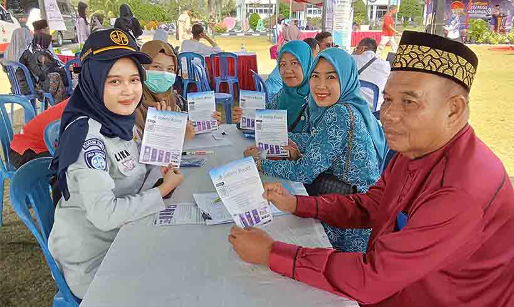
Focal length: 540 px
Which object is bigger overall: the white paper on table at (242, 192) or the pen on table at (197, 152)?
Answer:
The white paper on table.
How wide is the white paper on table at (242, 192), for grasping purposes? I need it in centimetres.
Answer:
12 centimeters.
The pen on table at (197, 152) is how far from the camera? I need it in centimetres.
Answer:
241 centimeters.
